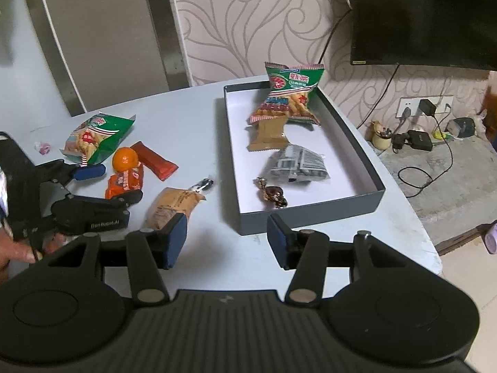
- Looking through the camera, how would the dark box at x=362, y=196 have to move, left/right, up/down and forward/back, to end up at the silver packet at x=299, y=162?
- left: 6cm; up: 4cm; forward: 5cm
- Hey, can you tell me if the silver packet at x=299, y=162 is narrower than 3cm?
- no
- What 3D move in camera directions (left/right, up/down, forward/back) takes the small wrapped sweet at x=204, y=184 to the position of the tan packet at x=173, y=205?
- left: 3cm; down: 2cm; back: 5cm
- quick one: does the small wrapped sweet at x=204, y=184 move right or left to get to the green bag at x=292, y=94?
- right
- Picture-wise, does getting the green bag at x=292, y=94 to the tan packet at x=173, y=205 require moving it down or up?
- down
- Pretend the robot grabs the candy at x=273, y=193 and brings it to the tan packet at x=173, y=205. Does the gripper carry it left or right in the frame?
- left
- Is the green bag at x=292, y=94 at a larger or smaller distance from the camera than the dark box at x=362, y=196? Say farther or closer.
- farther
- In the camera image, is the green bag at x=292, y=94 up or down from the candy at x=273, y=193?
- up
